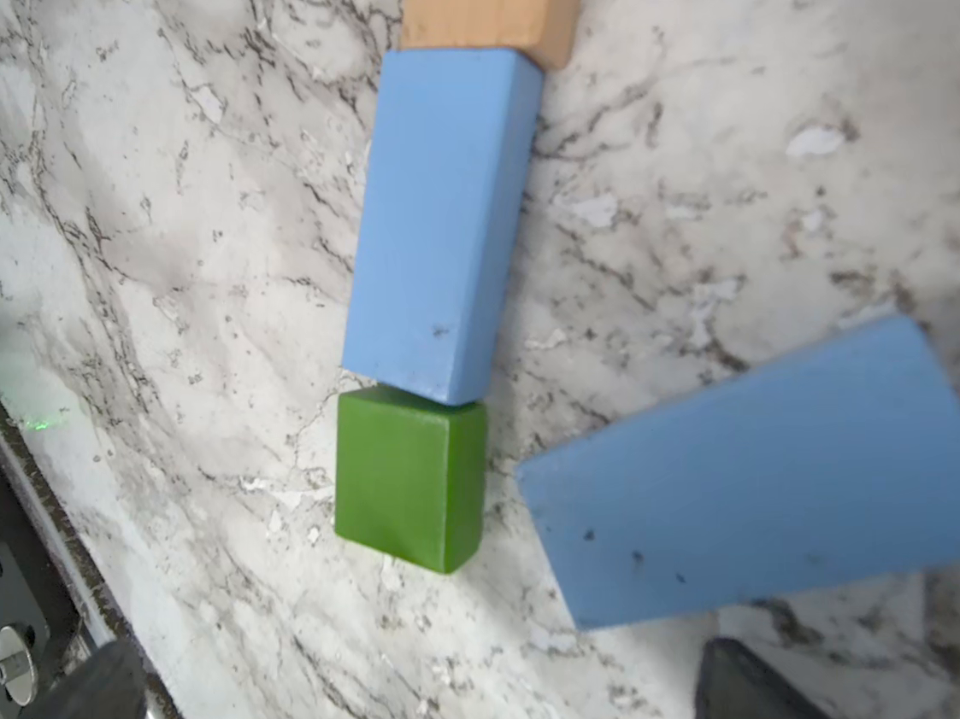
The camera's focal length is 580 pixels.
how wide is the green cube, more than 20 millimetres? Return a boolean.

True

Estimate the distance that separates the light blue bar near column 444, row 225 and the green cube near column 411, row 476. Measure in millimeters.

~46 millimetres

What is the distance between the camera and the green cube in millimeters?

~116 millimetres

